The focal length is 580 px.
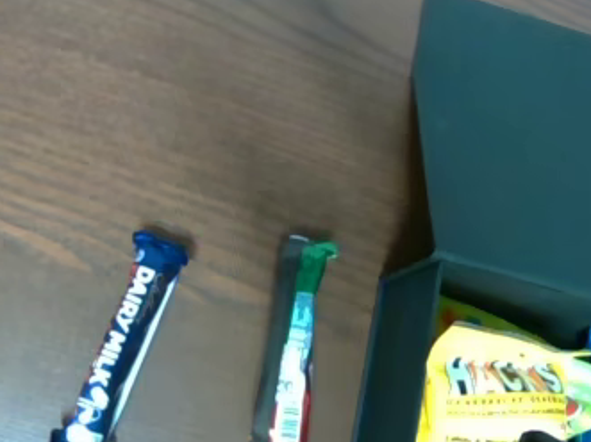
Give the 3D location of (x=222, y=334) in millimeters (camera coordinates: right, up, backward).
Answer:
(-47, -72, -365)

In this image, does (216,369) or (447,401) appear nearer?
(447,401)

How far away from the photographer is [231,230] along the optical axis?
1.260 feet

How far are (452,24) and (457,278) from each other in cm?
22.4

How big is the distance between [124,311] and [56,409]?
7.5 cm

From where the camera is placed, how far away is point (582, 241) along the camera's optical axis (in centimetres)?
37.0

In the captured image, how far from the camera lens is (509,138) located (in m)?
0.42

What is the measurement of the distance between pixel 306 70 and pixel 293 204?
102 mm

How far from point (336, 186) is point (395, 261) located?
66mm

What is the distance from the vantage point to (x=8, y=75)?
0.38m

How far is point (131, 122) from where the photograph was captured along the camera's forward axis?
38.7cm

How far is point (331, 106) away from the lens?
42.6cm

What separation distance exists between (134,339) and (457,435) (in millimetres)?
187

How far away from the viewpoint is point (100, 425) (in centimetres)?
30.8

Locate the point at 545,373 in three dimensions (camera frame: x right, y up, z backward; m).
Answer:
(0.143, -0.088, -0.344)

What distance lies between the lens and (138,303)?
330mm

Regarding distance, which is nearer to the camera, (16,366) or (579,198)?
(16,366)

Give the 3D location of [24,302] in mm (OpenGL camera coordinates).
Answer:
(-167, -50, -340)

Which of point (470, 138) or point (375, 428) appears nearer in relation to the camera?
point (375, 428)

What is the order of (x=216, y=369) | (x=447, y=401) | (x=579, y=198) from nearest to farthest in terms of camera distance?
1. (x=447, y=401)
2. (x=216, y=369)
3. (x=579, y=198)

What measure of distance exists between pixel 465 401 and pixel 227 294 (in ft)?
0.51

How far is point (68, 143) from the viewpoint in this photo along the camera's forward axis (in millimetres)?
373

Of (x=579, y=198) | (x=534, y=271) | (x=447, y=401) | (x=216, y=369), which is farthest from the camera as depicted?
(x=579, y=198)
